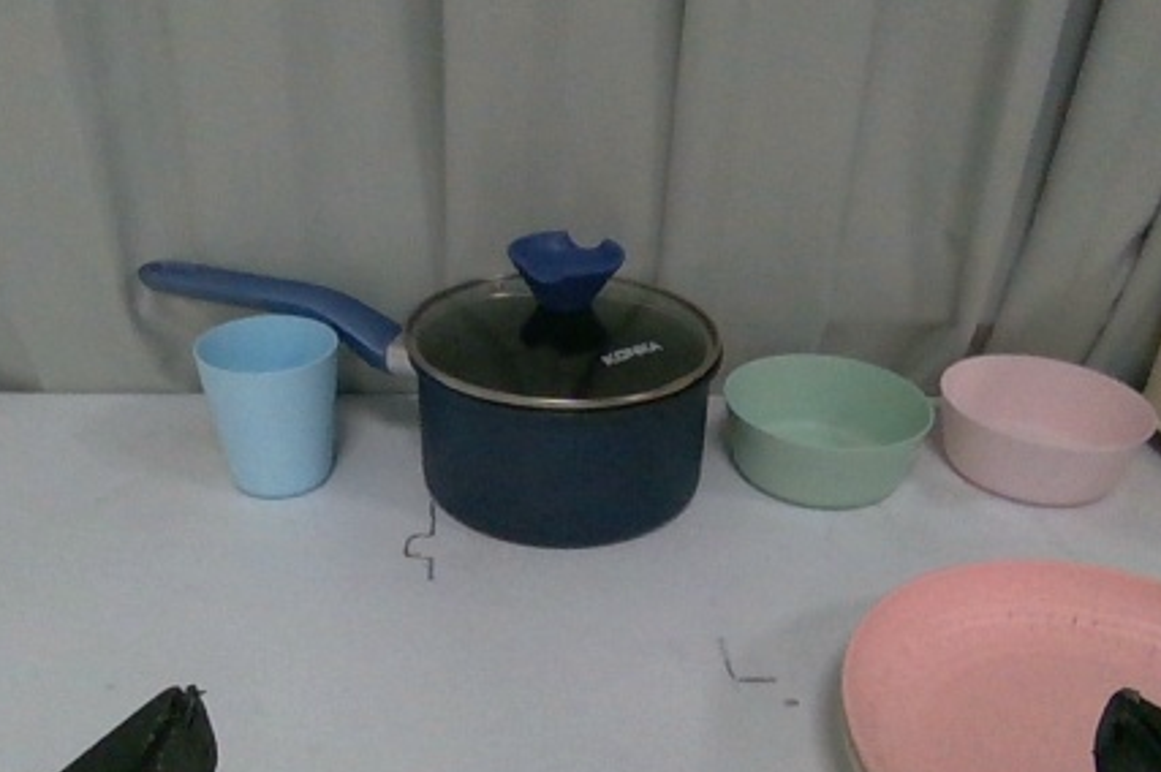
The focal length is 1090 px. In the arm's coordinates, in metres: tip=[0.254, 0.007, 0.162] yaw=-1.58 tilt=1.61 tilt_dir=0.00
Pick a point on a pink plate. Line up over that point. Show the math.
Pink plate: at (982, 672)
Where the gripper would land: below the image
Offset right in the image ≈ 0.196 m
Offset up in the image ≈ 0.298 m
Image right, in the arm's axes = (cos(yaw), sin(yaw)) = (cos(-1.58), sin(-1.58)) = (-0.009, -1.000)
Image up, in the arm's axes = (-sin(yaw), cos(yaw)) = (1.000, -0.009)
Move = offset right × image right + offset up × image up = 0.196 × (-0.009, -1.000) + 0.298 × (1.000, -0.009) = (0.296, -0.199) m
Target = tip + move = (0.254, 0.007) + (0.296, -0.199) = (0.550, -0.192) m
Length of the move = √(0.296² + (-0.199)²) = 0.357 m
Lined up before the move (within 0.02 m)? 0.357 ≥ 0.02, so no
